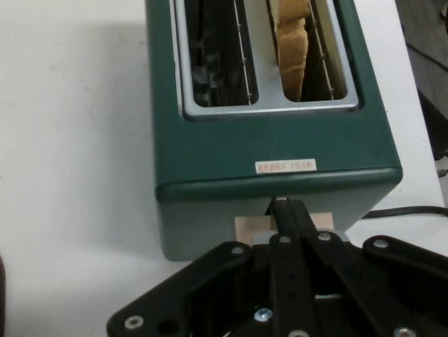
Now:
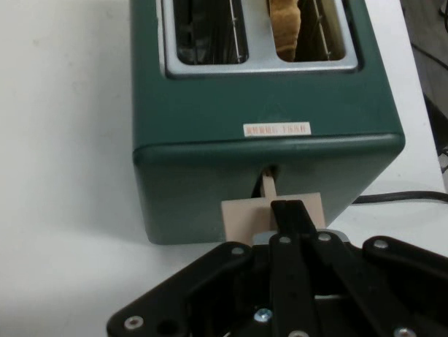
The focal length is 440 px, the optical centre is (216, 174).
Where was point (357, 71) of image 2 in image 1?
[358, 109]
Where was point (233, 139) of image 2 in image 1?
[246, 176]
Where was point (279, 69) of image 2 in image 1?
[286, 108]
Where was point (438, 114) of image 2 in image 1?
[439, 117]
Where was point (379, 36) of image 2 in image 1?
[379, 55]
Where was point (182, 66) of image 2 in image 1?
[198, 108]
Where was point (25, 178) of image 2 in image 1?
[47, 198]
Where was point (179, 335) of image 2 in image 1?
on the gripper
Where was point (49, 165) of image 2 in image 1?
[69, 186]
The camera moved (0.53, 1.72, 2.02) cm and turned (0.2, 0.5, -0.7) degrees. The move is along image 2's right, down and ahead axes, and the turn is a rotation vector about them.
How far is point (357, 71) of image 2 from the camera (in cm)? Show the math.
Same point in image 1: (358, 109)
Lens distortion: small
Corrected for the turn = (358, 109) rotated by (-0.2, -0.5, 0.7) degrees = (354, 112)
Shift in y = 112 - 71 = 41 px
Pixels from centre = 112 - 174 = -62 px
Depth = (focal length × move down - pixels from centre × move ahead) / shift = (440 × 1.72 - (-62) × 2.02) / 41 = (756.8 - (-125.24)) / 41 = 882.04 / 41 = 21.5 cm
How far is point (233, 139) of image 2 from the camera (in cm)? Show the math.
Same point in image 1: (246, 176)
Lens distortion: small
Corrected for the turn = (246, 176) rotated by (-0.2, -0.5, 0.7) degrees = (242, 178)
Shift in y = 178 - 139 = 39 px
Pixels from centre = 178 - 174 = 4 px
Depth = (focal length × move down - pixels from centre × move ahead) / shift = (440 × 1.72 - 4 × 2.02) / 39 = (756.8 - 8.08) / 39 = 748.72 / 39 = 19.2 cm
